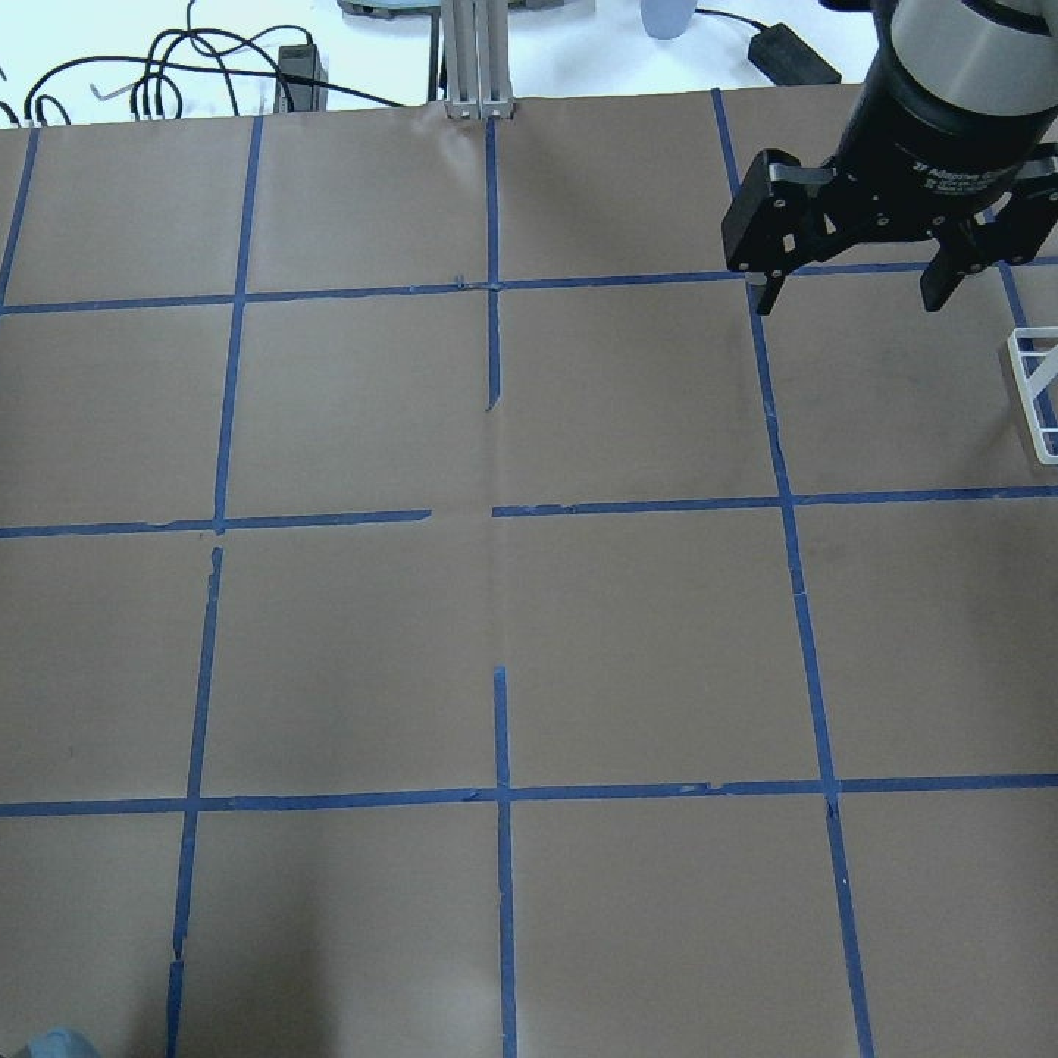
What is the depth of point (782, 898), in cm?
74.4
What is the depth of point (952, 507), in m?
0.864
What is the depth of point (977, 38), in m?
0.358
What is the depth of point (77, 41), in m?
1.266
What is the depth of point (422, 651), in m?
0.835
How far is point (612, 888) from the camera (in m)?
0.750
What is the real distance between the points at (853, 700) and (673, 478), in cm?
23.3
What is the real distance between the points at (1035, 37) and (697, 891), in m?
0.589
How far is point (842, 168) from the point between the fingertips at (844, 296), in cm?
11.9
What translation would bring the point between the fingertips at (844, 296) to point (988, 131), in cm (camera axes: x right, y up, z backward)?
-0.1, 2.8, 15.8
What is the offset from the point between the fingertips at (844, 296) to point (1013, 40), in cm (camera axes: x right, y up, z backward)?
-1.7, 4.1, 20.7
